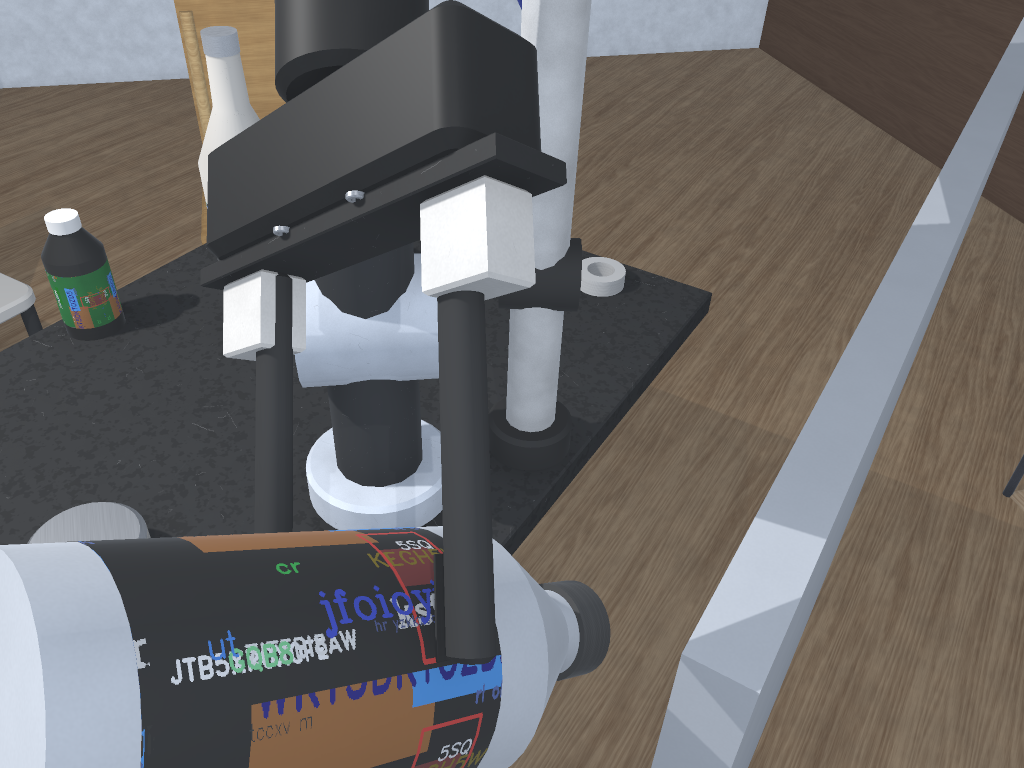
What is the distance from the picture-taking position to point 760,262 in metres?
2.74

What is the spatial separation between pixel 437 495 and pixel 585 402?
20.4cm

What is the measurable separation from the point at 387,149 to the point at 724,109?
12.714ft

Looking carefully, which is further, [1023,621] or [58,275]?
[1023,621]

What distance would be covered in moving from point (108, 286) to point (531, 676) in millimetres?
789

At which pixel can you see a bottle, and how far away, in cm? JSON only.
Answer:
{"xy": [272, 654], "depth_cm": 16.6}

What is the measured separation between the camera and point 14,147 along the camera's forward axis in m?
3.22

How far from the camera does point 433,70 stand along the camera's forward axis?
19.3 cm

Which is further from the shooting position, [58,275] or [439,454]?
[58,275]

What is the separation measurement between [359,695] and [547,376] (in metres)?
0.54

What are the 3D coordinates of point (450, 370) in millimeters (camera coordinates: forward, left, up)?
(198, 14, 3)

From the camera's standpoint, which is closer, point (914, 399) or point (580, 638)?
point (580, 638)

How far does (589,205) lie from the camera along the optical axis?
3.01 m

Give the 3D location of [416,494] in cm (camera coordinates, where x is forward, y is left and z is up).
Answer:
(67.8, 7.5, -8.7)

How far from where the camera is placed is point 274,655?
0.17 m

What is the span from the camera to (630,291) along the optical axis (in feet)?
3.25

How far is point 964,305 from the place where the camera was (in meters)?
2.58

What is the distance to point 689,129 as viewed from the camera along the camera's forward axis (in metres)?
3.58
